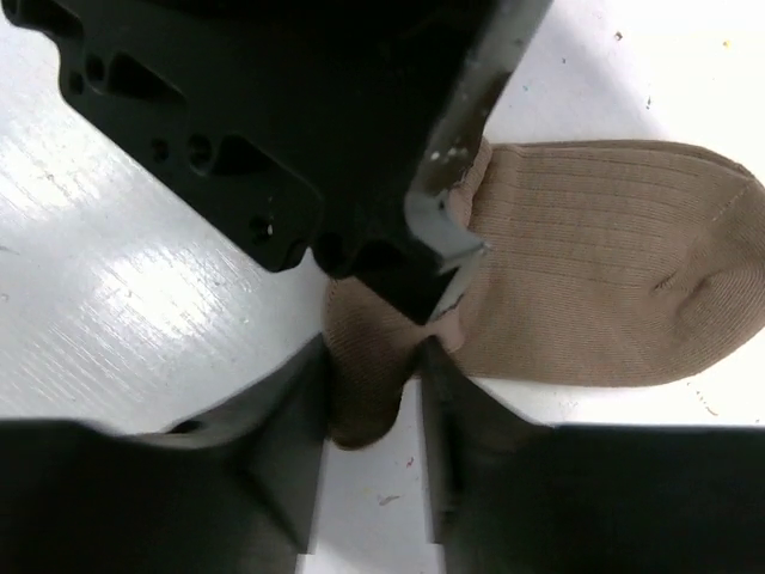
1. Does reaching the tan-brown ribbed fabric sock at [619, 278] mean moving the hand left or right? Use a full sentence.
Relative to the end effector, the tan-brown ribbed fabric sock at [619, 278] falls on the right.
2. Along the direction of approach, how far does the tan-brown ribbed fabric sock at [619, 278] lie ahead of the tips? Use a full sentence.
The forward distance from the fingertips along the gripper's pointing direction to the tan-brown ribbed fabric sock at [619, 278] is 2.3 centimeters.
